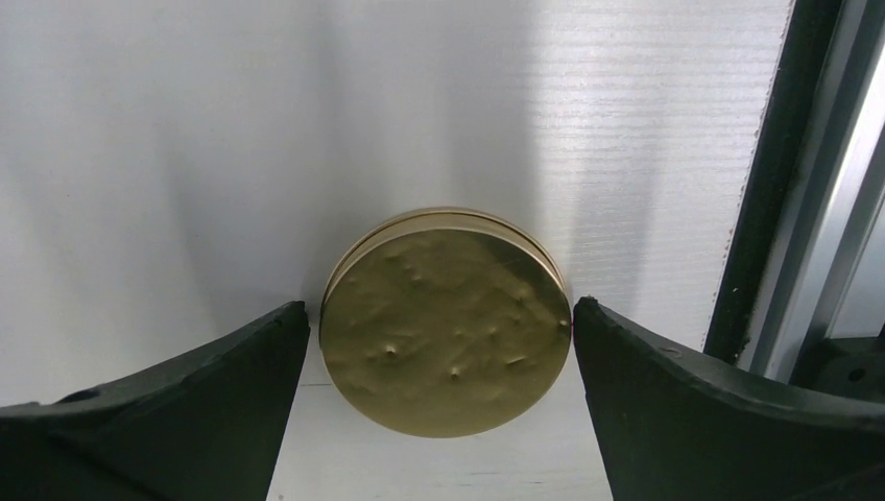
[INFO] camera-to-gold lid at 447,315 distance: 136 mm
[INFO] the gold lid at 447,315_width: 77 mm
